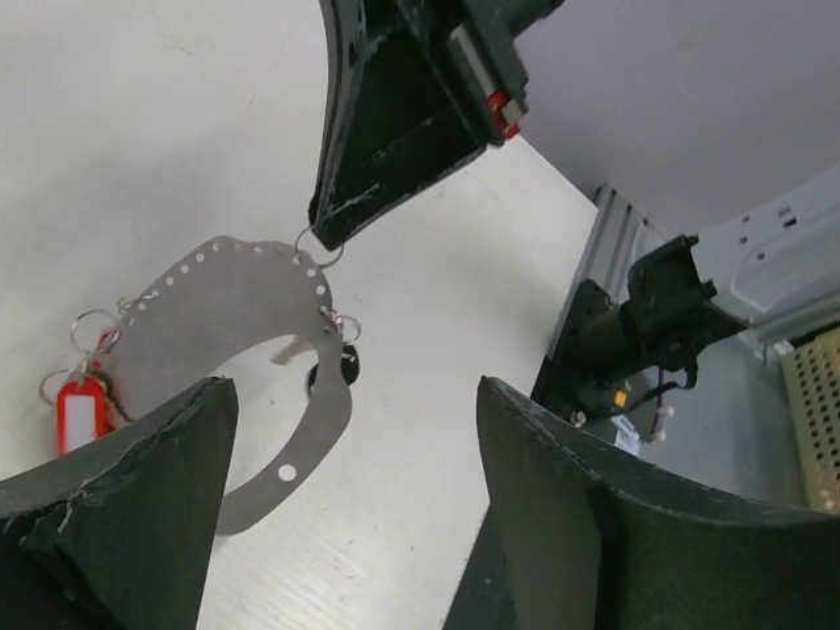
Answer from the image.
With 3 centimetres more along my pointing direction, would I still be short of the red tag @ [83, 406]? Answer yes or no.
yes
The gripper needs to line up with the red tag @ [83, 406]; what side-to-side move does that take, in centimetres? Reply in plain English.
Relative to the jaws, the side-to-side position of the red tag @ [83, 406] is 13.4 centimetres to the left.
